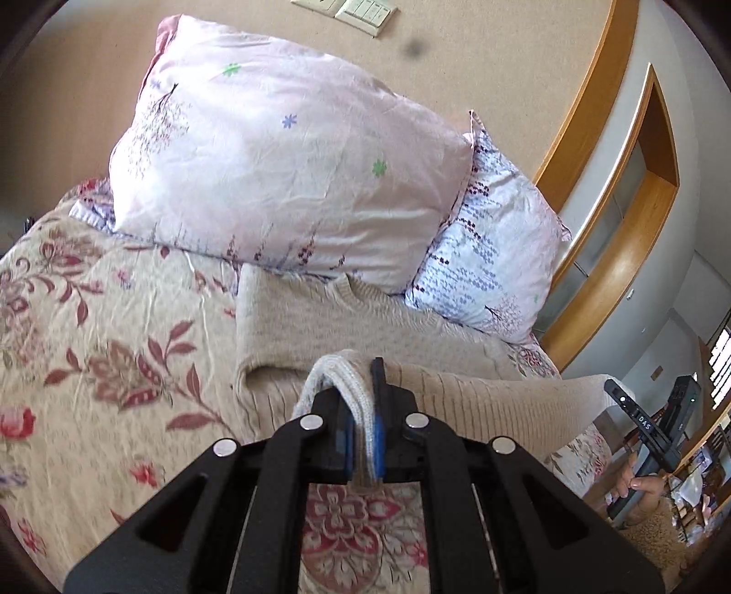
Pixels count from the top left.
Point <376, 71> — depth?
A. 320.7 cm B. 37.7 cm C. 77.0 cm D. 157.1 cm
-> B
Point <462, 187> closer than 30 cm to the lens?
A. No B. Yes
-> A
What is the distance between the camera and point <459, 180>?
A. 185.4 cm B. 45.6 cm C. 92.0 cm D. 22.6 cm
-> B
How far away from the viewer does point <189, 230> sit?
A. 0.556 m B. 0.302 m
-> B
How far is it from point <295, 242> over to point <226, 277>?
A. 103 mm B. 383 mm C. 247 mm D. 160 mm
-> A
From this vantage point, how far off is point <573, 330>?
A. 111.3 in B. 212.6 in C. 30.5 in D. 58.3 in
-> D
